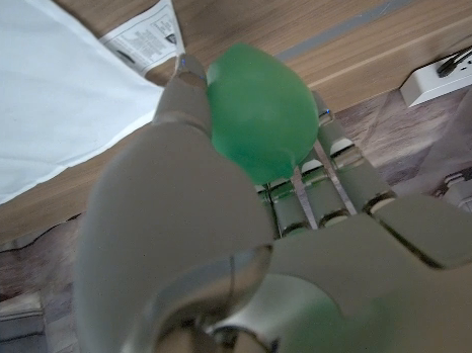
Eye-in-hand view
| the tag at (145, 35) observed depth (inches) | 7 |
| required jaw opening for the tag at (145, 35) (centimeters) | 4 |
